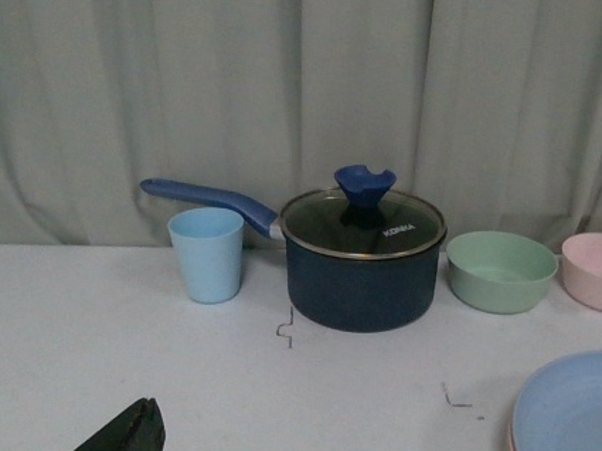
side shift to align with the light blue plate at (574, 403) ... 19.0 cm right
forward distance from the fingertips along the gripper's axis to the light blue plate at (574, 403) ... 27.0 cm
